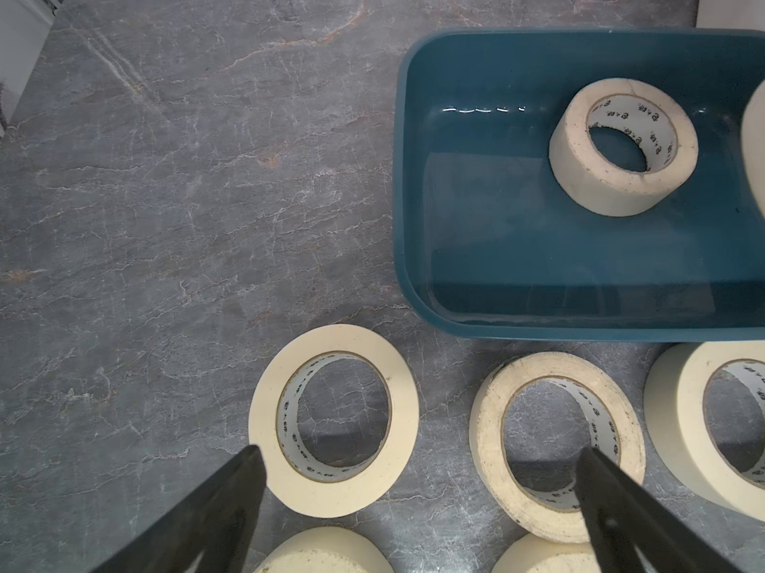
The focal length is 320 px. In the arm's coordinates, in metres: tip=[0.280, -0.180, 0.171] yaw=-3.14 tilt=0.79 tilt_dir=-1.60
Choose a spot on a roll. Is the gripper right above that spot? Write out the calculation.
Roll: pixel (320, 490)
Where the gripper would land: (409, 425)
Offset right in the image ≈ -0.057 m
Offset up in the image ≈ -0.037 m
Image right, in the arm's axes = (cos(yaw), sin(yaw)) = (cos(-3.14), sin(-3.14)) = (-1.000, -0.002)
Image up, in the arm's axes = (-sin(yaw), cos(yaw)) = (0.002, -1.000)
Move = offset right × image right + offset up × image up = -0.057 × (-1.000, -0.002) + (-0.037) × (0.002, -1.000) = (0.057, 0.037) m
Target = tip + move = (0.280, -0.180) + (0.057, 0.037) = (0.337, -0.143) m
Distance to move = √(0.057² + 0.037²) = 0.068 m
Lined up (within 0.02 m)? 0.068 ≥ 0.02, so no
